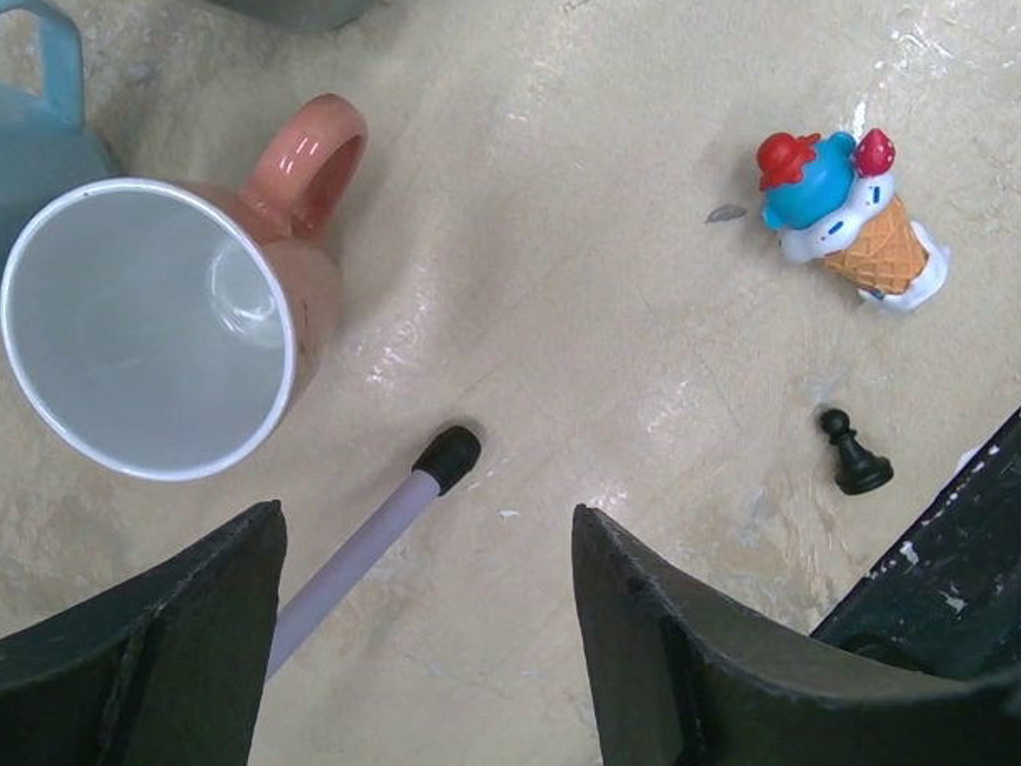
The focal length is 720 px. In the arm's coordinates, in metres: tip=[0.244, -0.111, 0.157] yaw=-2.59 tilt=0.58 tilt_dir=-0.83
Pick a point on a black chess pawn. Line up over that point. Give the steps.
Black chess pawn: at (863, 470)
Where the gripper would land: (487, 365)
Gap right in the picture ≈ 0.145 m
Gap up in the picture ≈ -0.033 m
Picture right, in the arm's axes = (cos(yaw), sin(yaw)) = (cos(-2.59), sin(-2.59)) = (-0.852, -0.524)
Picture up, in the arm's axes = (-sin(yaw), cos(yaw)) = (0.524, -0.852)
Move = gap right × picture right + gap up × picture up = 0.145 × (-0.852, -0.524) + (-0.033) × (0.524, -0.852) = (-0.141, -0.048) m
Goal = tip + move = (0.244, -0.111) + (-0.141, -0.048) = (0.103, -0.159) m
Length of the move = √((-0.141)² + (-0.048)²) = 0.149 m
Lined up already (within 0.02 m)? 0.149 ≥ 0.02, so no
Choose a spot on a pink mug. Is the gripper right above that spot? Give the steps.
Pink mug: at (172, 278)
Where the gripper would land: (487, 365)
Gap right in the picture ≈ -0.112 m
Gap up in the picture ≈ 0.036 m
Picture right, in the arm's axes = (cos(yaw), sin(yaw)) = (cos(-2.59), sin(-2.59)) = (-0.852, -0.524)
Picture up, in the arm's axes = (-sin(yaw), cos(yaw)) = (0.524, -0.852)
Move = gap right × picture right + gap up × picture up = -0.112 × (-0.852, -0.524) + 0.036 × (0.524, -0.852) = (0.114, 0.028) m
Goal = tip + move = (0.244, -0.111) + (0.114, 0.028) = (0.358, -0.083) m
Length of the move = √(0.114² + 0.028²) = 0.117 m
Lined up (within 0.02 m)? 0.117 ≥ 0.02, so no
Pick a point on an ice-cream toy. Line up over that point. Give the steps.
Ice-cream toy: at (835, 208)
Where the gripper would land: (487, 365)
Gap right in the picture ≈ 0.114 m
Gap up in the picture ≈ 0.063 m
Picture right, in the arm's axes = (cos(yaw), sin(yaw)) = (cos(-2.59), sin(-2.59)) = (-0.852, -0.524)
Picture up, in the arm's axes = (-sin(yaw), cos(yaw)) = (0.524, -0.852)
Move = gap right × picture right + gap up × picture up = 0.114 × (-0.852, -0.524) + 0.063 × (0.524, -0.852) = (-0.064, -0.113) m
Goal = tip + move = (0.244, -0.111) + (-0.064, -0.113) = (0.180, -0.224) m
Length of the move = √((-0.064)² + (-0.113)²) = 0.130 m
Lined up already (within 0.02 m)? 0.130 ≥ 0.02, so no
